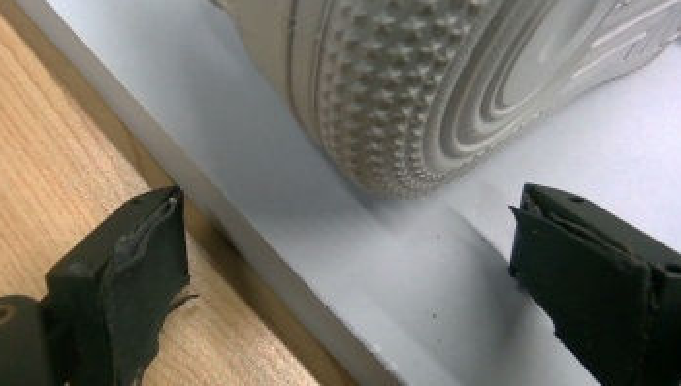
Question: Between point <260, 177> and point <404, 90>, which is nearer the lens?
Answer: point <404, 90>

Question: Can you tell how far point <610, 158> is from the camera? I need it in centimeters. Round it. Leave out the unit.
Answer: 14

Question: Report the depth value at point <528, 128>. I need it in centimeters. Round it. Leave out the unit.
Answer: 14

Question: What depth would a depth sensor at the camera report for point <43, 20>? I need it in centimeters. Round it. Leave out the unit.
Answer: 12

